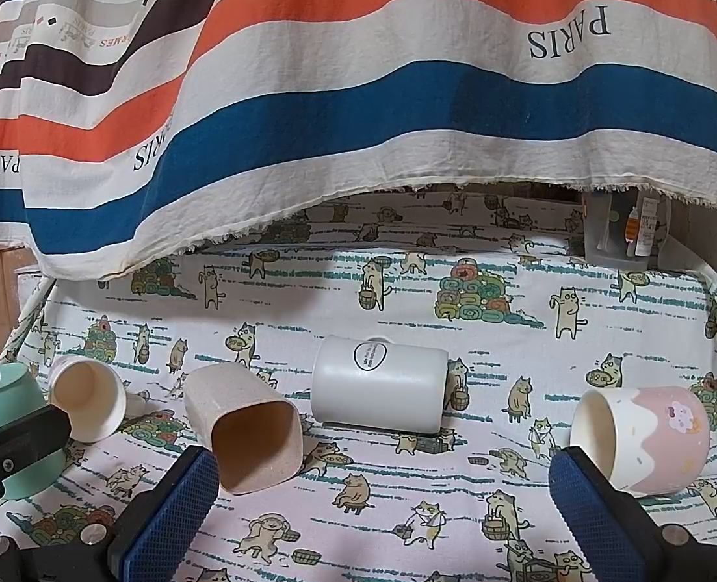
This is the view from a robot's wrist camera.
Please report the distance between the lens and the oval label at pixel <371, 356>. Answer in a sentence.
Along the camera's viewing axis, the oval label at pixel <371, 356> is 330 mm out.

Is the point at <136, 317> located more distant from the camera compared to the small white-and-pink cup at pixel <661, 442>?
Yep

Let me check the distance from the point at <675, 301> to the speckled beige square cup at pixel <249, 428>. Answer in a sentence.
As the crow flies, the point at <675, 301> to the speckled beige square cup at pixel <249, 428> is 434 mm.

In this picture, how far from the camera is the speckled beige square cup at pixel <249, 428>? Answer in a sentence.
The speckled beige square cup at pixel <249, 428> is at a depth of 310 mm.

